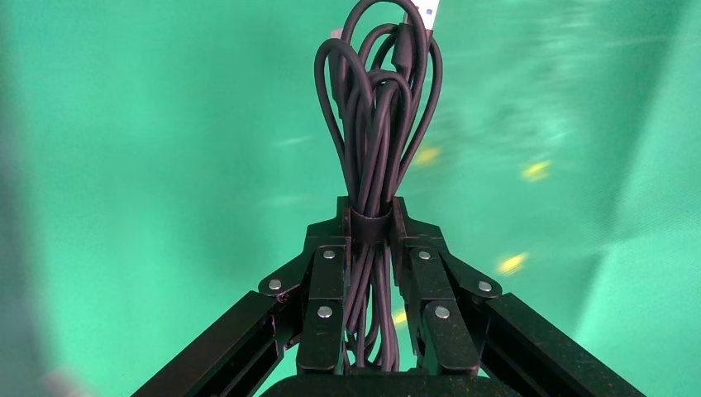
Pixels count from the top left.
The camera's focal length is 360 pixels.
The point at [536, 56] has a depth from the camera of 24 centimeters.
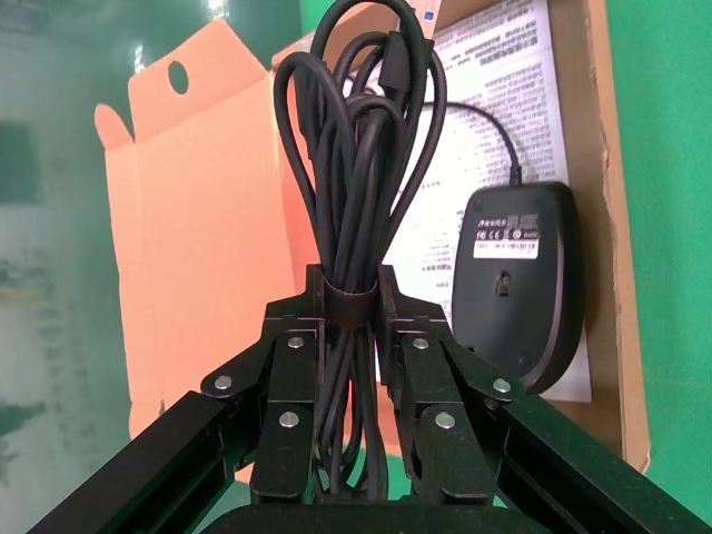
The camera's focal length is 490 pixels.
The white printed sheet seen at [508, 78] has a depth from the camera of 24 centimeters.
